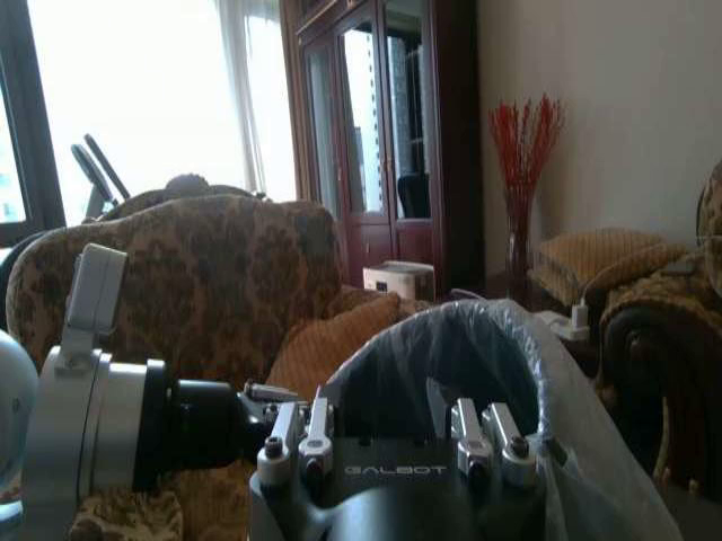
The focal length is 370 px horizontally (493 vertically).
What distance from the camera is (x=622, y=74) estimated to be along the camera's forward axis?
173.5 centimetres

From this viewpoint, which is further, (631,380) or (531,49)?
(531,49)

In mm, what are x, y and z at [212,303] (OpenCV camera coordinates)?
(-473, 66, 1137)

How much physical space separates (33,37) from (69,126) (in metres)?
0.460

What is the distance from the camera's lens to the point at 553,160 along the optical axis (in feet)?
6.626

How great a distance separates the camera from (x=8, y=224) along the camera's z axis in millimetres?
2572

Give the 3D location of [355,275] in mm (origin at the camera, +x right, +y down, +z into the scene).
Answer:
(-70, 0, 2923)

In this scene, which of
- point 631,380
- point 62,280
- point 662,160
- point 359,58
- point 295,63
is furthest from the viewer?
point 295,63

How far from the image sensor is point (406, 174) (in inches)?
96.43

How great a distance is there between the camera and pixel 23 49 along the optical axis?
8.367 ft

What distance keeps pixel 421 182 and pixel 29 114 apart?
278.4 cm

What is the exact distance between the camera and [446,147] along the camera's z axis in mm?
2175

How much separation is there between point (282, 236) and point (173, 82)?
8.148 ft

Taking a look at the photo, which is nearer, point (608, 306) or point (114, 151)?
point (608, 306)

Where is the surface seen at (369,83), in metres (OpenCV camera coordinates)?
(0.033, -1.022, 2.606)

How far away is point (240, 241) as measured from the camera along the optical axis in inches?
48.04

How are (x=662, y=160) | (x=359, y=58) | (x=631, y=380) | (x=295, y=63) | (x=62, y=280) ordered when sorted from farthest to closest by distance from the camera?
(x=295, y=63) → (x=359, y=58) → (x=662, y=160) → (x=631, y=380) → (x=62, y=280)

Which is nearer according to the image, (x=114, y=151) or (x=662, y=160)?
(x=662, y=160)

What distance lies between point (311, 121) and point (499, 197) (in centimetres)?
183.2

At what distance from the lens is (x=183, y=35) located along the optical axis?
3105 millimetres

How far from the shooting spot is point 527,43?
206.6 cm

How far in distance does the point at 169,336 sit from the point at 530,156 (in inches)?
72.95

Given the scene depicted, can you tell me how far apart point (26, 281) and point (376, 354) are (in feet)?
3.381
